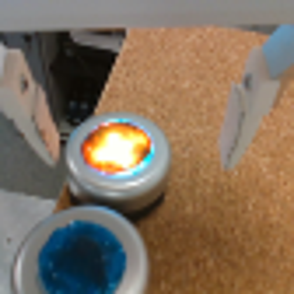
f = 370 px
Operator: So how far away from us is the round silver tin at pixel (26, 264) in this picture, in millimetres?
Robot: 179 mm.
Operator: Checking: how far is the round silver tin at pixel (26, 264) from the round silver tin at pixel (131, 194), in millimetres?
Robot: They're about 67 mm apart.
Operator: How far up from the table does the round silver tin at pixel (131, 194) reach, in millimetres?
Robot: I'd say 40 mm.
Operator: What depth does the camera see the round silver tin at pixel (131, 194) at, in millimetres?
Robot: Roughly 216 mm.
